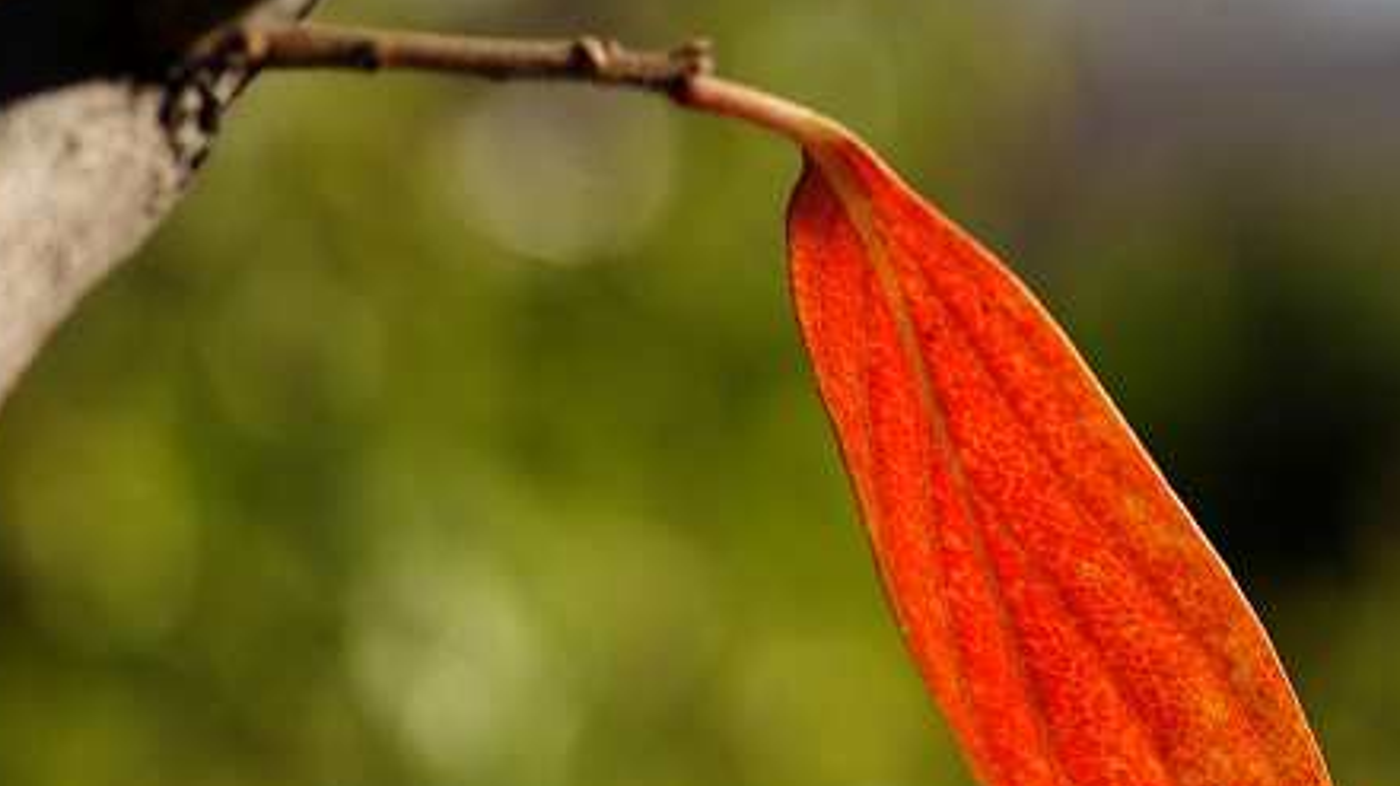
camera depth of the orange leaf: 228 millimetres
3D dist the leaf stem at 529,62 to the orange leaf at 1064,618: 56 millimetres
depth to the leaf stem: 192 millimetres
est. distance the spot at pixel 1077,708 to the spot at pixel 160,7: 75 millimetres
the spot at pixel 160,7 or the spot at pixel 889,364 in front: the spot at pixel 160,7
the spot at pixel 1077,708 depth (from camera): 228 millimetres
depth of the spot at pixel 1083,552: 226 millimetres
